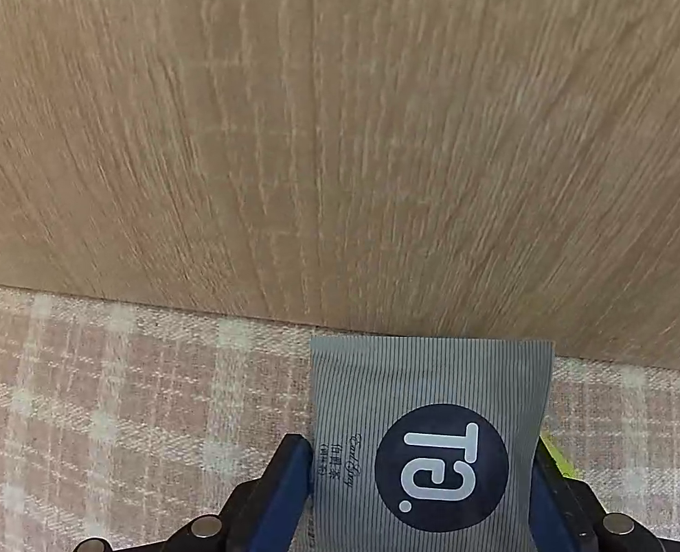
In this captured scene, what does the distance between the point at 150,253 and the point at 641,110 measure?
13.6 cm

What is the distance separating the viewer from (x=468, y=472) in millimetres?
96

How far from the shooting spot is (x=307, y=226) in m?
0.107

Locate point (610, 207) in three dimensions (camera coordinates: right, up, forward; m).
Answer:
(0.059, 0.017, 0.080)

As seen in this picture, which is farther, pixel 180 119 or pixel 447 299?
pixel 447 299

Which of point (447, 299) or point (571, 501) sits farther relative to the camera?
point (447, 299)

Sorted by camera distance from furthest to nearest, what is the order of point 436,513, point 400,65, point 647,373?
point 647,373 → point 436,513 → point 400,65

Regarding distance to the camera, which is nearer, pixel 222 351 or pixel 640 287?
pixel 640 287

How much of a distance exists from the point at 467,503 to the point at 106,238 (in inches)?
5.30

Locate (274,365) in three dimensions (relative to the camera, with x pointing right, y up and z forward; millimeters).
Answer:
(-23, -30, 141)

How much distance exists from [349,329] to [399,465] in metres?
0.052

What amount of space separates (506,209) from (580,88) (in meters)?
0.034

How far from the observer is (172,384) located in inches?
5.43

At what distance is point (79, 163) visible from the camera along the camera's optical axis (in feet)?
0.324

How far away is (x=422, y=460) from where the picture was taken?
100 millimetres

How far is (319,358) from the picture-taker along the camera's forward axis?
0.121 m

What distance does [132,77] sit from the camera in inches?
3.01

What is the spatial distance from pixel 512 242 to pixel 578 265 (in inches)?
0.79

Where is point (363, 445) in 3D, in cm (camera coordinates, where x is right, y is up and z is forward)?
(0.5, -4.5, 10.6)

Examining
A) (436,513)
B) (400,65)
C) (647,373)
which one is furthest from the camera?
(647,373)

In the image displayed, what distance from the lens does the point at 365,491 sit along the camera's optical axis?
101 mm

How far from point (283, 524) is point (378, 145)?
0.280 feet

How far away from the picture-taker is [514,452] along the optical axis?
0.097 metres
